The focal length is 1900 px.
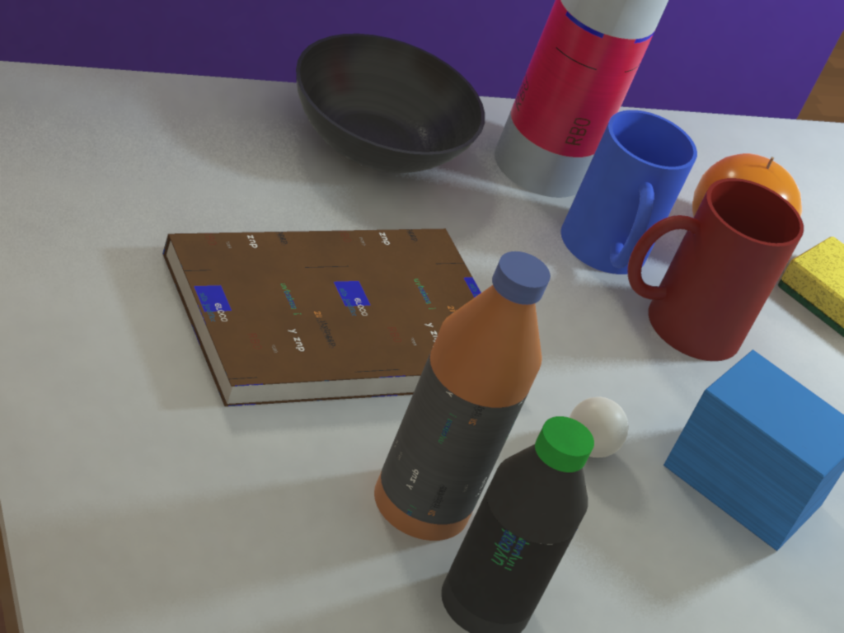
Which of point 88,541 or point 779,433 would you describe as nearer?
point 88,541

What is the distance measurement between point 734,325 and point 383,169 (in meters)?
0.278

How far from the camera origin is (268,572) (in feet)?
3.599

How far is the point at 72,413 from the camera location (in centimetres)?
114.4

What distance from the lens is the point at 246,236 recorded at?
128.8 centimetres

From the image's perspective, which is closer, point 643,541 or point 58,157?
point 643,541

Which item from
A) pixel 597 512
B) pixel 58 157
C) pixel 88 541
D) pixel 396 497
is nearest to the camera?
pixel 88 541

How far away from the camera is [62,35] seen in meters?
1.601

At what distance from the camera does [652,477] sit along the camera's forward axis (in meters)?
1.258

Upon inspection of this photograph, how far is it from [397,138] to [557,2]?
0.163 meters

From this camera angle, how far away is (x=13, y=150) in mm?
1311

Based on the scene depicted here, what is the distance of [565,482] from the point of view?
1.043m

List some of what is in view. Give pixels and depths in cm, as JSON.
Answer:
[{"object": "bowl", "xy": [387, 102], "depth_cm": 147.7}]

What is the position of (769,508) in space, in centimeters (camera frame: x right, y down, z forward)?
(22.5, 12.4, 123.0)

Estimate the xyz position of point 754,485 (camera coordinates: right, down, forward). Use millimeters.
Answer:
(215, 110, 1230)

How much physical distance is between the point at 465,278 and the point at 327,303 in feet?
0.376

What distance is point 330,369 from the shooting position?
3.981ft

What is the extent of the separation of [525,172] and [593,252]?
93mm
